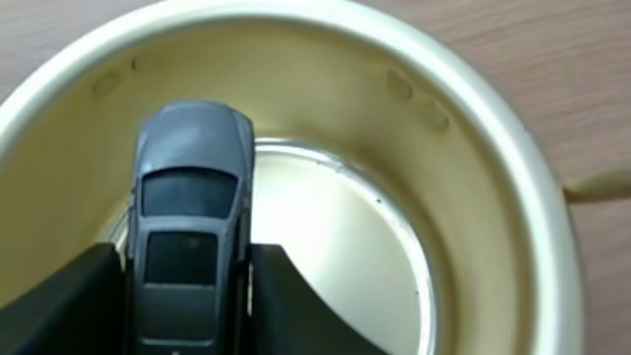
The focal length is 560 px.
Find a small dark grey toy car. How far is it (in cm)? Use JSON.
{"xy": [187, 254], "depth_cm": 10.6}
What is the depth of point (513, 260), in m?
0.14
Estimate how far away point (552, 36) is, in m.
0.24
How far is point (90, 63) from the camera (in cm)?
17.2
